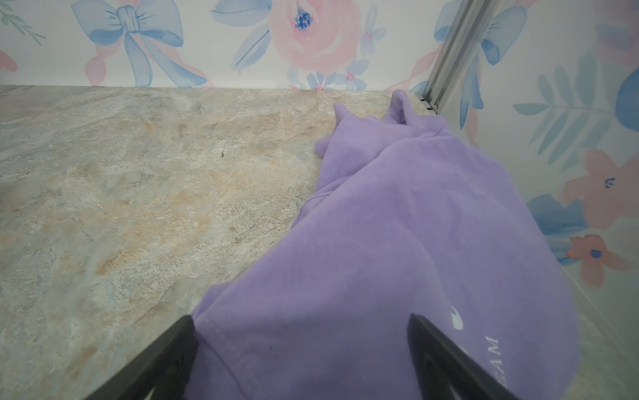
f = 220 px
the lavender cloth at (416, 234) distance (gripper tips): 11.6 centimeters
